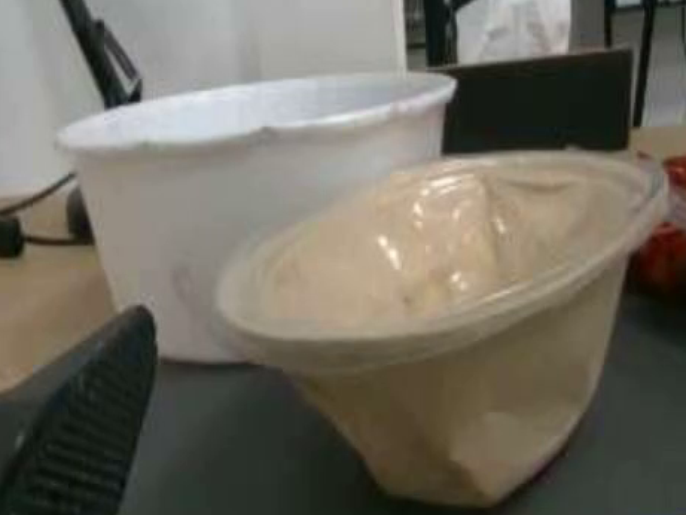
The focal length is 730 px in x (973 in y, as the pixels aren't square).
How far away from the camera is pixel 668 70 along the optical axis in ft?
8.947

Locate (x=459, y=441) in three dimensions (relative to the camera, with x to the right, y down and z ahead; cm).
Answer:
(3.4, 4.0, 20.9)

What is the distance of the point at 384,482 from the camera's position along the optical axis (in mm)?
233

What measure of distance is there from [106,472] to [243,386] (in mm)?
230

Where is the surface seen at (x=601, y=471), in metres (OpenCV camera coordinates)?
(0.089, 0.055, 0.243)

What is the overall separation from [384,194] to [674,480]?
0.487ft

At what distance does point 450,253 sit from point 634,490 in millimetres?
117

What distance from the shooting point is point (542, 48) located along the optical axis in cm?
71.9

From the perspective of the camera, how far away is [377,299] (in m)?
0.298

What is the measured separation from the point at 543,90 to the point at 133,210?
0.465 metres

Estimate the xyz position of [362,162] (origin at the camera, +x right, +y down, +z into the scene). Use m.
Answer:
(0.010, -0.032, 0.332)

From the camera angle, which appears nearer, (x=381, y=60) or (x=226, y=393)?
(x=226, y=393)

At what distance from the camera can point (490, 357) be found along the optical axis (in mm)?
196

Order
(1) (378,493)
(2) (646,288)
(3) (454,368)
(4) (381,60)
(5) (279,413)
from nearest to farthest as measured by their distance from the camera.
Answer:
(3) (454,368) → (1) (378,493) → (5) (279,413) → (2) (646,288) → (4) (381,60)

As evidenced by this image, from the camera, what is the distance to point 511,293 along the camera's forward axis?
17.9 cm

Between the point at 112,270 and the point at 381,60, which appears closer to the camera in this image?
the point at 112,270

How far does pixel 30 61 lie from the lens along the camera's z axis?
818 mm

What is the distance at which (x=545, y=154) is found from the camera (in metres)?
0.341

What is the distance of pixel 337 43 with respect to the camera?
2.466 ft

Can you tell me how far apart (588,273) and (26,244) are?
1.803 ft

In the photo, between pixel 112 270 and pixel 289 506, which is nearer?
pixel 289 506

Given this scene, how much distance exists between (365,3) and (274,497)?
21.67 inches

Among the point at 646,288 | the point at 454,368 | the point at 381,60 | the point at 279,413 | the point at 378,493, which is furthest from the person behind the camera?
the point at 381,60
